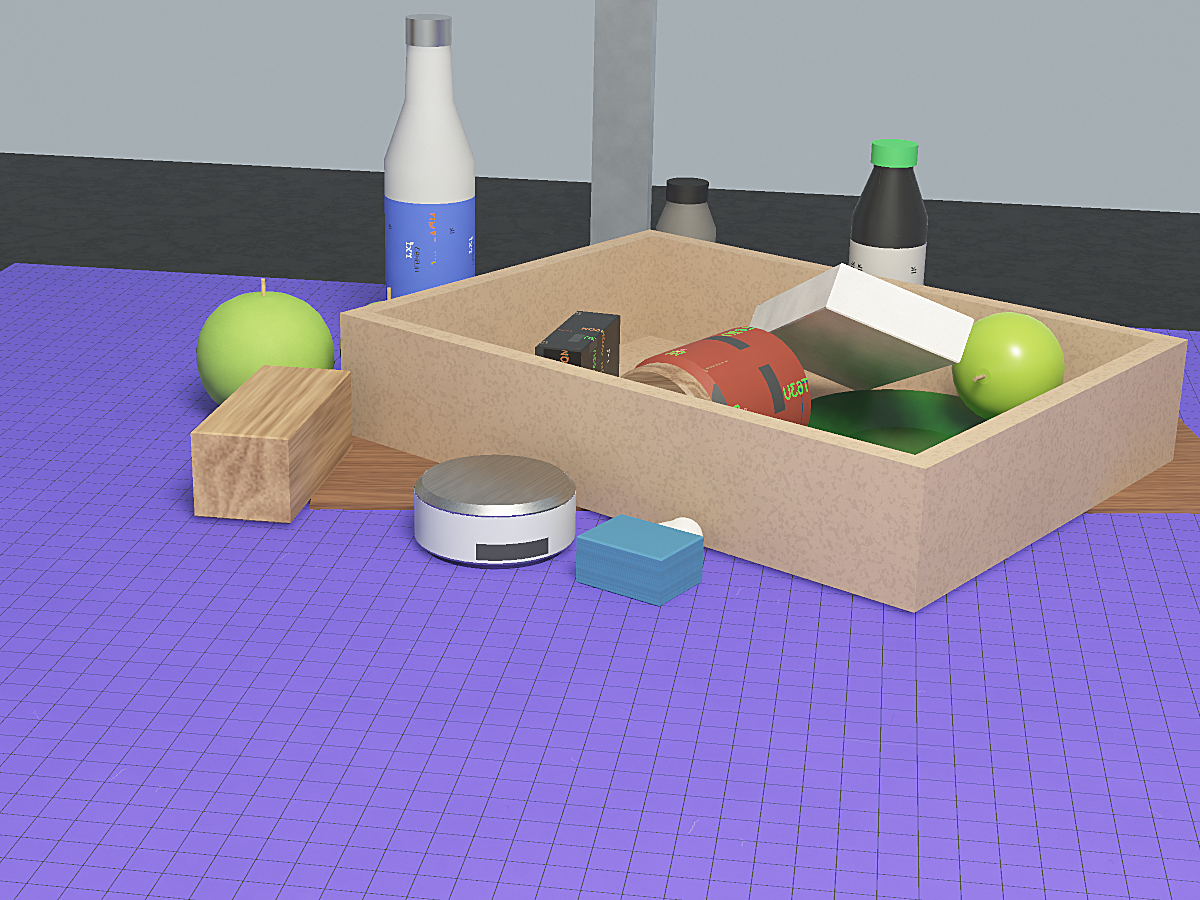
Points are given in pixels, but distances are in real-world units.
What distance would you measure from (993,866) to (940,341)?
40.9cm

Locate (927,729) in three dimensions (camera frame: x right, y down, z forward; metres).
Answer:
(0.142, 0.121, 0.875)

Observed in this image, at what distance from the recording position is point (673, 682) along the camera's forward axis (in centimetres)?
91.3

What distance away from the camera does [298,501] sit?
1.09 m

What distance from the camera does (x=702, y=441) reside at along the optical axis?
104.4 cm

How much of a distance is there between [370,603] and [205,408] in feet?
1.07

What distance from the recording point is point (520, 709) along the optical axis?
0.89 meters

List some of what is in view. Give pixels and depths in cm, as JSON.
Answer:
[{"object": "can", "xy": [494, 511], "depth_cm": 102.0}]

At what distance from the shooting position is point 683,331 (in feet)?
4.60

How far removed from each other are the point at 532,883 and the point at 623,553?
0.888 feet

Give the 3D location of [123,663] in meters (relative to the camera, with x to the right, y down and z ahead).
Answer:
(-0.218, 0.098, 0.920)

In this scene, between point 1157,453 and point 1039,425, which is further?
point 1157,453

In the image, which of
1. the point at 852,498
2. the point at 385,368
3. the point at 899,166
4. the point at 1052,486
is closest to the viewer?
the point at 852,498

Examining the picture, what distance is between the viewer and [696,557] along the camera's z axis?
1.01 m

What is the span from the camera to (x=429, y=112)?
1.30 m

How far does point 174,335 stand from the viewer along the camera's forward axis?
141.8 cm

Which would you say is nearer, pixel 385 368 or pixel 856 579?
pixel 856 579

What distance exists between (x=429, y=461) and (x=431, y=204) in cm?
21.4
